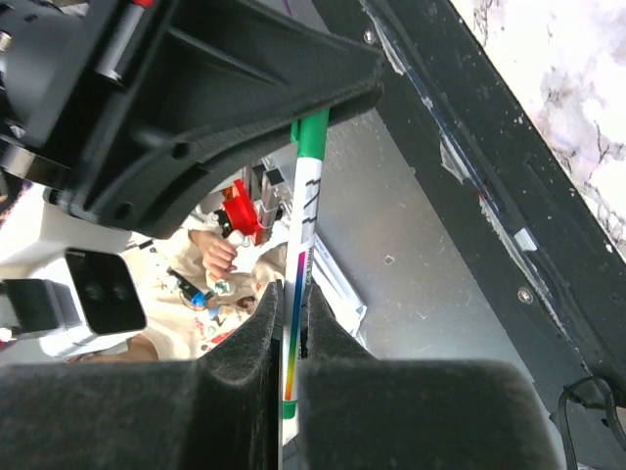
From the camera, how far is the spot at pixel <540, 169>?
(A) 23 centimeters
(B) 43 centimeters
A
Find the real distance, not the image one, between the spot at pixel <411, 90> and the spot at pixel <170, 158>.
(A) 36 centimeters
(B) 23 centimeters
B
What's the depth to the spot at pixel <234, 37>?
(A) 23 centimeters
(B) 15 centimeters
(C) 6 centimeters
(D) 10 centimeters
B
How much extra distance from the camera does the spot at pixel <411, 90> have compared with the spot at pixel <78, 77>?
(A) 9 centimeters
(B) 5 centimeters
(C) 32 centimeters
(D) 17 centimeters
D
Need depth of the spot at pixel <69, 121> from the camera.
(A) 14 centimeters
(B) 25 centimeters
A
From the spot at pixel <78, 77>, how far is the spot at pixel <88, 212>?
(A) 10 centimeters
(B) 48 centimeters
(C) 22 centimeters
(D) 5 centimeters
D
